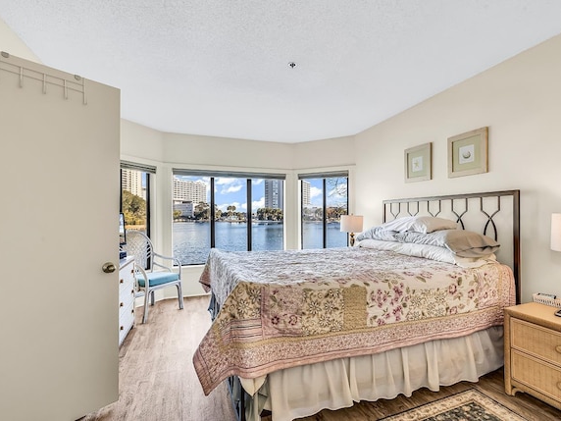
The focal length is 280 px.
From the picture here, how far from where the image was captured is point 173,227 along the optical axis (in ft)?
15.6

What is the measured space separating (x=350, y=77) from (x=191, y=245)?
368cm

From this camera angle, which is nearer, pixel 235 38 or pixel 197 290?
pixel 235 38

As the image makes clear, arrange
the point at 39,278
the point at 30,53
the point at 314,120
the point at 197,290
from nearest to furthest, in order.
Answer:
1. the point at 39,278
2. the point at 30,53
3. the point at 314,120
4. the point at 197,290

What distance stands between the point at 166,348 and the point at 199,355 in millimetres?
1521

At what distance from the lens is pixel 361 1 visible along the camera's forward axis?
1.74 metres

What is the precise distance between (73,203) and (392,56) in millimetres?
2570

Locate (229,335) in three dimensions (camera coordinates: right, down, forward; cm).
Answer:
(-28, 69, 159)

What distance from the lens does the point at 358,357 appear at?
1842 mm

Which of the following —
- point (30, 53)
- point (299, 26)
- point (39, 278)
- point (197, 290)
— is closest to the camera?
point (39, 278)

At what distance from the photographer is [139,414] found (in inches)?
73.7

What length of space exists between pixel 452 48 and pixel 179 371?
3451mm

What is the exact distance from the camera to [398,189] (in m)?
3.78

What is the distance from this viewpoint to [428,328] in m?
1.92

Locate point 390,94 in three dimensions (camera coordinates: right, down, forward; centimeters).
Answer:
(124, -129, 312)

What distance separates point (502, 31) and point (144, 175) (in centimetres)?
461

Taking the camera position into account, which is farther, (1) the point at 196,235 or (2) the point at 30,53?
(1) the point at 196,235

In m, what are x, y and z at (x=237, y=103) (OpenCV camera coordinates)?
(-0.50, -1.28, 3.42)

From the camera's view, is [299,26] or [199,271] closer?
[299,26]

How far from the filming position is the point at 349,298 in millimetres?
1760

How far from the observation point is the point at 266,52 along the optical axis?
7.59ft

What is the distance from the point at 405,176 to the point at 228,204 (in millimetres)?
2980

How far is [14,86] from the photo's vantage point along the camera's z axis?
1.58 metres
